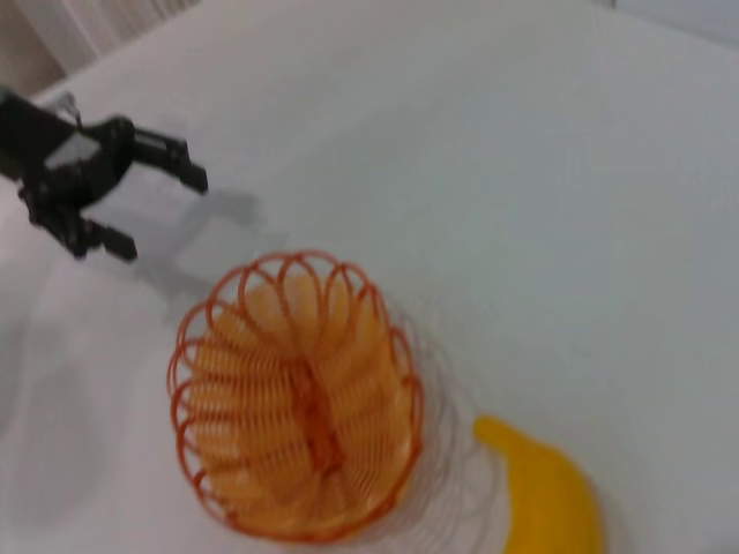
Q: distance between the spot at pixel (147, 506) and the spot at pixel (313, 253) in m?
0.189 m

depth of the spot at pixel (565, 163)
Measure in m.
0.465 m

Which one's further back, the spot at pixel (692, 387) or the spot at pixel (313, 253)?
The spot at pixel (313, 253)

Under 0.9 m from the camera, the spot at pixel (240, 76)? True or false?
True

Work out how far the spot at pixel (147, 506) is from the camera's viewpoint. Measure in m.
0.391 m

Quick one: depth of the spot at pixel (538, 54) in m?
0.560 m

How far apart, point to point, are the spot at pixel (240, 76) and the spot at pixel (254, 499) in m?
0.469 m

